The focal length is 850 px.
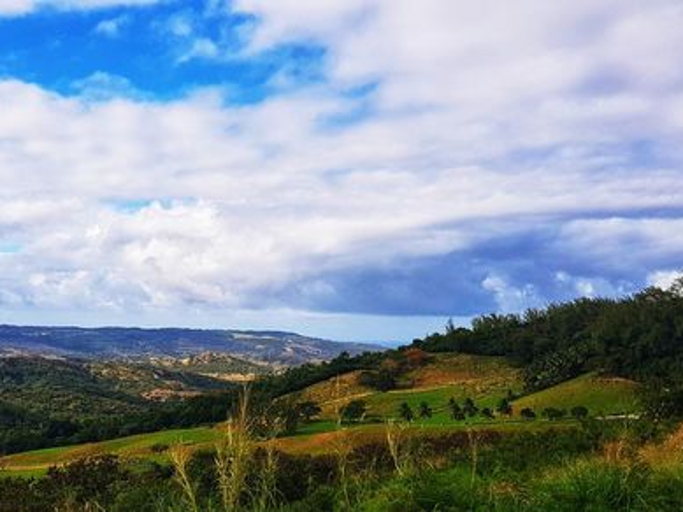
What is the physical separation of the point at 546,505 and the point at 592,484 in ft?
1.99

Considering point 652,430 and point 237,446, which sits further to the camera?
point 652,430

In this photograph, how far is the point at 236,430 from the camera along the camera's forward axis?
8.05 metres

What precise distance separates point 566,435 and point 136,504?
22.3 m

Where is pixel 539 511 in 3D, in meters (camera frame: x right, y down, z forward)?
(2.37, 3.06, 10.20)

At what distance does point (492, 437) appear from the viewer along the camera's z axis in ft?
149

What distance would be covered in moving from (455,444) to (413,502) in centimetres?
2950

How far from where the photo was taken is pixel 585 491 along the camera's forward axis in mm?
10335

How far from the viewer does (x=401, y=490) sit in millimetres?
11646

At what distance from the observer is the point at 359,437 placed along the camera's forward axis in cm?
5362

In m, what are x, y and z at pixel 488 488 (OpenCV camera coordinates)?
(2.13, 3.37, 12.33)

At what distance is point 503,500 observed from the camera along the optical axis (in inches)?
446

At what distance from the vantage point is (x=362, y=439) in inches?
2109

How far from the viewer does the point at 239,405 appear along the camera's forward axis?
815 centimetres

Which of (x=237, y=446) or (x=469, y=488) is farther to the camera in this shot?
(x=469, y=488)

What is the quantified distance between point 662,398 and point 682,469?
39510 mm

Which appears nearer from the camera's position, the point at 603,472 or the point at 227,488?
the point at 227,488

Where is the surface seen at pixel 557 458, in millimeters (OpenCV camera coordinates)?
(5129, 4830, 20320)

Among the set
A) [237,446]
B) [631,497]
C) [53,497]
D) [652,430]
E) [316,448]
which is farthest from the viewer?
[316,448]

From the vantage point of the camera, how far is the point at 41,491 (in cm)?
4039

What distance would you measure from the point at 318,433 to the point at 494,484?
6191 centimetres

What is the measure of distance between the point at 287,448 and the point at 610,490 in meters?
54.9

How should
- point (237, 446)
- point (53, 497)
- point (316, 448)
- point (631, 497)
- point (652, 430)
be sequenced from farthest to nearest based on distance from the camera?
point (316, 448)
point (53, 497)
point (652, 430)
point (631, 497)
point (237, 446)
